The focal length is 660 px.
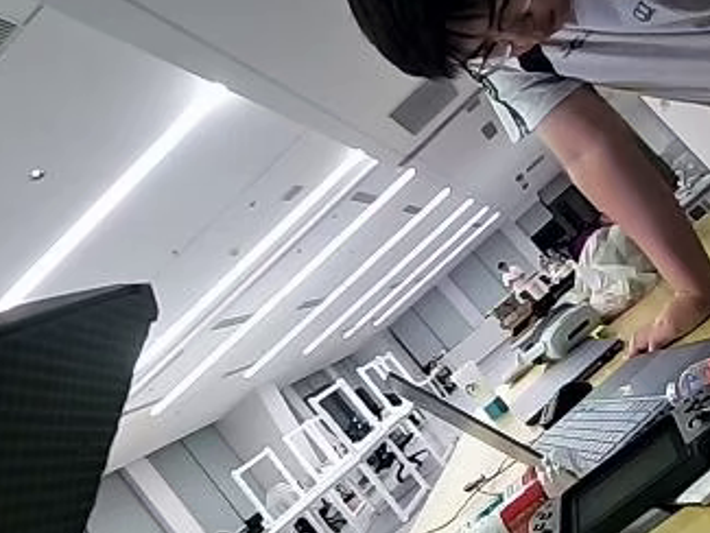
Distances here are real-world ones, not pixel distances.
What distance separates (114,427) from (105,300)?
0.015 m

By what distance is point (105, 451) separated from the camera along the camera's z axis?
8.5 centimetres

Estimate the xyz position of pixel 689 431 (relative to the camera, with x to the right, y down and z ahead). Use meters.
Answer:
(0.256, 0.127, 0.474)

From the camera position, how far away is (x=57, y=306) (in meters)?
0.078

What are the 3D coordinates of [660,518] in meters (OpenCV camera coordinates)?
(0.229, 0.191, 0.467)

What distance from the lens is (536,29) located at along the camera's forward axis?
2.588 feet

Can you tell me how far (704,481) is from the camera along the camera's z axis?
44.2cm

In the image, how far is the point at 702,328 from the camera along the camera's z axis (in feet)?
2.696

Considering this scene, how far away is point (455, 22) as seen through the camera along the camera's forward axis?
2.476 ft

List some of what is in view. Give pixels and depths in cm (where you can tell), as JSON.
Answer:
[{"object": "laptop", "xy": [606, 416]}, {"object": "handheld controller", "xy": [636, 475], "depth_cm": 50.3}]

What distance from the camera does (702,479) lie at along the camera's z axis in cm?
44.9

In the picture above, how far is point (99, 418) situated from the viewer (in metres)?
0.083
